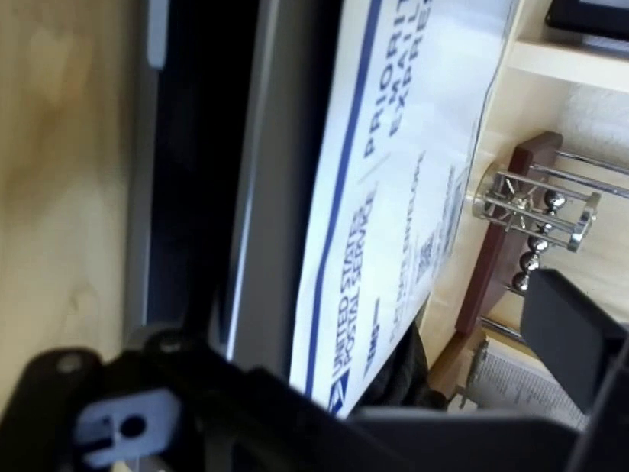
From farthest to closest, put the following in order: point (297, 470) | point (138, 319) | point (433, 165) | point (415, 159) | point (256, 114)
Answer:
1. point (433, 165)
2. point (415, 159)
3. point (138, 319)
4. point (256, 114)
5. point (297, 470)

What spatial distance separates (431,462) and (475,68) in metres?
0.235

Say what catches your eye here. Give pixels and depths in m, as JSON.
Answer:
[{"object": "lid", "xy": [266, 269], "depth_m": 0.141}, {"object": "Priority Mail Express envelope", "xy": [400, 170], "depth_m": 0.221}, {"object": "laptop", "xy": [274, 192], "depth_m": 0.131}]

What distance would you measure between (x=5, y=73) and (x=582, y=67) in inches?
13.07

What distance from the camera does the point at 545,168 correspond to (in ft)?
1.596

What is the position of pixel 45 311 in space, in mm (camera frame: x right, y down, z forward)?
(-73, 21, 146)

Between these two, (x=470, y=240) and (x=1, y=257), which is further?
(x=470, y=240)

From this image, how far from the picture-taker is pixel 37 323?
145mm

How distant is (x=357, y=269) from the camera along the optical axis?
21.3 cm

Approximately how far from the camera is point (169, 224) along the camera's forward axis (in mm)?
150

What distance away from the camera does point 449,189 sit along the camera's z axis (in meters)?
0.328

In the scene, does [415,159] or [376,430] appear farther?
[415,159]

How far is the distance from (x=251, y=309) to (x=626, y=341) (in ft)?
0.272

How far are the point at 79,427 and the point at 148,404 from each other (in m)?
0.019

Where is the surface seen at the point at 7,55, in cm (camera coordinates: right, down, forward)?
(-6.3, -3.7, 10.9)

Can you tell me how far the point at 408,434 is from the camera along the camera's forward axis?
0.308ft

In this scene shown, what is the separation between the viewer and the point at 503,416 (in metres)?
0.101

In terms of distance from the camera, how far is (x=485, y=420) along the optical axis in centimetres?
9.9
